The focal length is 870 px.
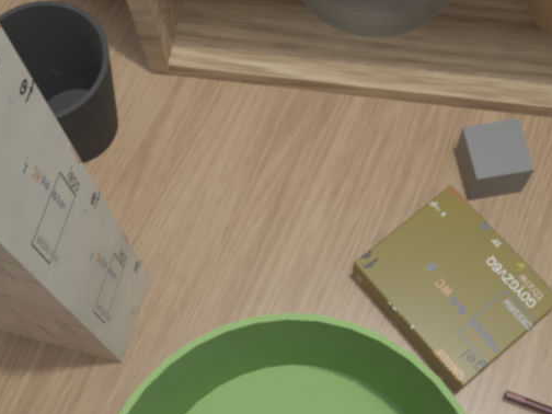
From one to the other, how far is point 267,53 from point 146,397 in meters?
0.238

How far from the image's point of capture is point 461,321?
0.455 metres

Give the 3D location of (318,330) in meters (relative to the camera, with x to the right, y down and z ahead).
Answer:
(0.020, 0.057, 0.402)

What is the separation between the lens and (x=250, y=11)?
0.546 meters

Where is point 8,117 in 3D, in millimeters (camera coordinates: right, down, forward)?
(-85, -28, 275)

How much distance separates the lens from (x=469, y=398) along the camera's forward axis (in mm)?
466

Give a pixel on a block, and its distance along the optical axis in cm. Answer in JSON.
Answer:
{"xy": [493, 159], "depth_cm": 48.1}

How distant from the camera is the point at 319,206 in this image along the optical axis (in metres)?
0.509

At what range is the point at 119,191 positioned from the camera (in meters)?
0.518

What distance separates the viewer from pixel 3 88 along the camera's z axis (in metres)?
0.268

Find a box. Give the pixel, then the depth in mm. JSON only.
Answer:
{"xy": [453, 288], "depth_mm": 461}

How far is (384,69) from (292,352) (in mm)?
187

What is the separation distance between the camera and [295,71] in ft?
1.735

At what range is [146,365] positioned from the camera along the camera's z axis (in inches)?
18.87
